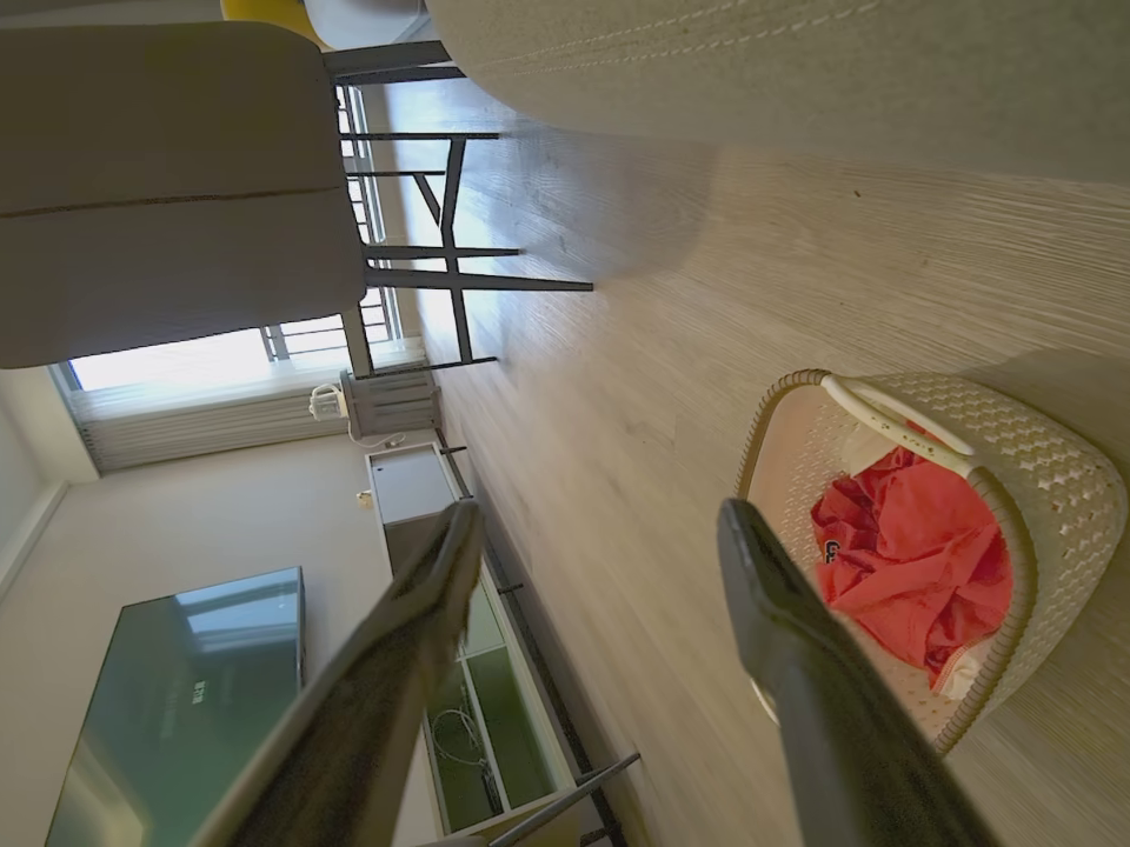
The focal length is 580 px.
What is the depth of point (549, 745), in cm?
169.6
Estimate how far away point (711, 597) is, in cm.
93.1
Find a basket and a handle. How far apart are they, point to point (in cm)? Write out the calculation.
Basket: at (1049, 486), depth ≈ 32.6 cm
Handle: at (950, 454), depth ≈ 31.7 cm
Difference in the image plane ≈ 6.7 cm
Depth difference = 32.6 - 31.7 = 0.9 cm
Distance = sqrt(difference in the image plane^2 + depth difference^2) = sqrt(6.7^2 + 0.9^2) = 6.8 cm
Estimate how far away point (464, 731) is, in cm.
190.2
